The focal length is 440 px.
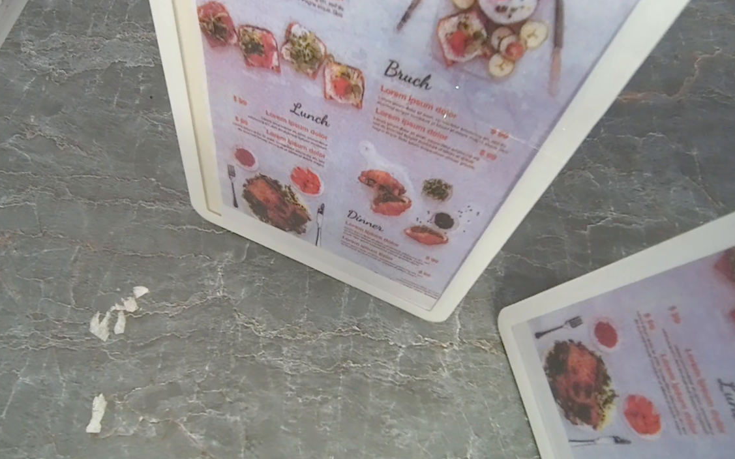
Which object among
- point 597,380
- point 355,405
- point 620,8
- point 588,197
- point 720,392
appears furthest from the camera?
point 588,197

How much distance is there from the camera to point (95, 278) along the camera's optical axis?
0.838ft

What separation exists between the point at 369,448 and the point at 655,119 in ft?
0.946

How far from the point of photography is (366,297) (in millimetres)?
269

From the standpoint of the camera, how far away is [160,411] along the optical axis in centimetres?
23.4

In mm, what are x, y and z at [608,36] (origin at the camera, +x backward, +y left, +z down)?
(-131, -66, -49)

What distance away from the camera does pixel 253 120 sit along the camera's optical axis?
0.656 ft

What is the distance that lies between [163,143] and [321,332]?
0.525ft

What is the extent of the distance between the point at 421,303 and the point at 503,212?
0.278 ft

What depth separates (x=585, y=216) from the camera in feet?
0.988

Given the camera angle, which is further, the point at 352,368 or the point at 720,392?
the point at 352,368

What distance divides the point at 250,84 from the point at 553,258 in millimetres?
209

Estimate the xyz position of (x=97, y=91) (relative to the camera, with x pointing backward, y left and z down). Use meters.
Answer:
(-0.299, 0.188, -0.089)

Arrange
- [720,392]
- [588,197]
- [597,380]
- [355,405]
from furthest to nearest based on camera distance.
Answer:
[588,197] → [355,405] → [597,380] → [720,392]

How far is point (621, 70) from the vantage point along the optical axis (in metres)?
0.136

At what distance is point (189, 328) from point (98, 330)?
2.13 inches

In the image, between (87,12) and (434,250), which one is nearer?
(434,250)

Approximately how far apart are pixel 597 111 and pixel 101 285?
0.266m

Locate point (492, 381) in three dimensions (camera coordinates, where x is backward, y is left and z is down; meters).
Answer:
(-0.259, -0.072, 0.084)

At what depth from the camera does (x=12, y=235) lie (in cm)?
26.0

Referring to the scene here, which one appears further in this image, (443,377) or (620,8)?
(443,377)

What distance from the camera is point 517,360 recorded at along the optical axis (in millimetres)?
254

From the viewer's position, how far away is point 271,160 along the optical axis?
0.704 feet
